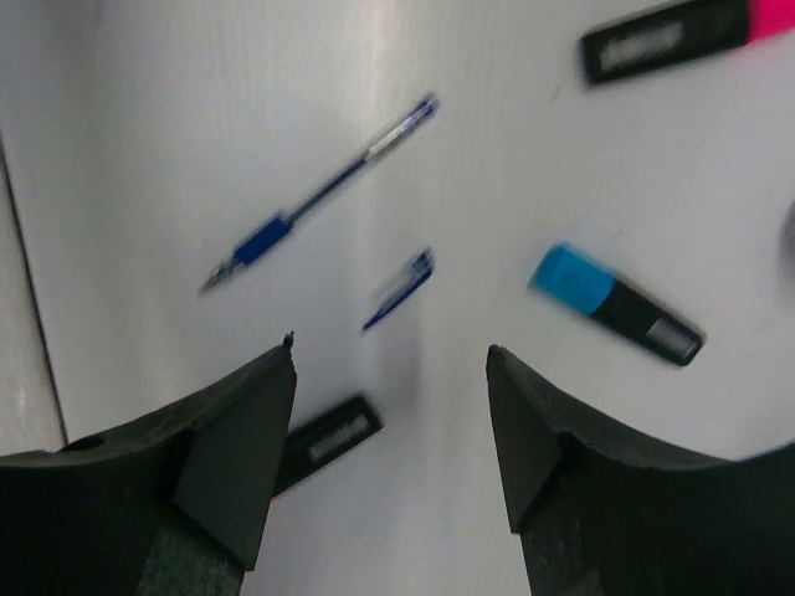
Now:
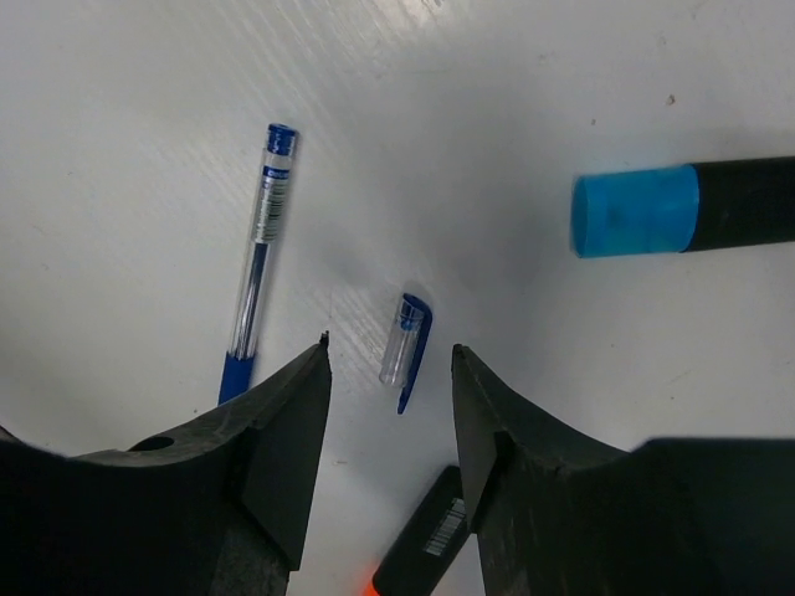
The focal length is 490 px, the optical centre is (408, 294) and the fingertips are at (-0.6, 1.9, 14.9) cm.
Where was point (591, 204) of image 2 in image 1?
[562, 263]
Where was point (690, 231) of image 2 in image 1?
[598, 304]
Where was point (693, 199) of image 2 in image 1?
[609, 288]
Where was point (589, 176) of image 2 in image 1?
[567, 247]
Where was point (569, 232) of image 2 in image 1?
[534, 272]
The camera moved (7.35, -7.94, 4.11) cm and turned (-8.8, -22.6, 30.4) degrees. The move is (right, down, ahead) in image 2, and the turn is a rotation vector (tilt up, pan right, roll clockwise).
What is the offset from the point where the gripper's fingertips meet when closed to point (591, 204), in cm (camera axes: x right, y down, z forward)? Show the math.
Match in image 1: (562, 263)
Lens distortion: small
With the camera's turn undone = (562, 263) rotated by (8.8, 22.6, -30.4) degrees = (746, 18)
Disparity in y = 18 - 204 = -186 px
Pixels from centre = 18 - 294 = -276 px
Depth = (focal length * move down - pixels from centre * move ahead) / disparity = (490 * (-7.94) - (-276) * 4.11) / (-186) = (-3890.6 - (-1134.36)) / (-186) = -2756.24 / (-186) = 14.8 cm
Right of the camera = (x - centre x) * depth / focal length = (591 - 408) * 14.8 / 490 = 5.5 cm
Down from the camera = (y - centre y) * depth / focal length = (204 - 294) * 14.8 / 490 = -2.7 cm
Offset = (right, down, depth) - fingertips = (5.5, -2.7, 14.8) - (-0.6, 1.9, 14.9) = (6.1, -4.6, -0.1) cm
Between the fingers? no
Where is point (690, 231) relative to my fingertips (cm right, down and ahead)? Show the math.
Match in image 1: (598, 304)
Lens distortion: small
With the camera's turn undone = (598, 304) rotated by (8.8, 22.6, -30.4) degrees = (823, 33)
Disparity in y = 33 - 231 = -198 px
Pixels from centre = 33 - 294 = -261 px
Depth = (focal length * move down - pixels from centre * move ahead) / disparity = (490 * (-7.94) - (-261) * 4.11) / (-198) = (-3890.6 - (-1072.71)) / (-198) = -2817.89 / (-198) = 14.2 cm
Right of the camera = (x - centre x) * depth / focal length = (690 - 408) * 14.2 / 490 = 8.2 cm
Down from the camera = (y - centre y) * depth / focal length = (231 - 294) * 14.2 / 490 = -1.8 cm
Offset = (right, down, depth) - fingertips = (8.2, -1.8, 14.2) - (-0.6, 1.9, 14.9) = (8.8, -3.7, -0.7) cm
Between the fingers? no
